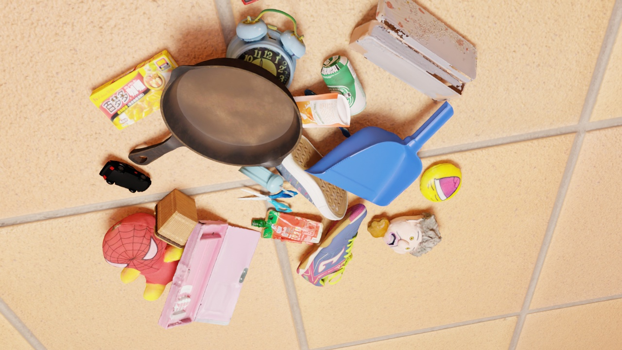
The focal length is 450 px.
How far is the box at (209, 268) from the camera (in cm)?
95.7
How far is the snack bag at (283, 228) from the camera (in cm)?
97.7
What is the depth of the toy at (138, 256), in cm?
92.9
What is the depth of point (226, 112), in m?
0.74
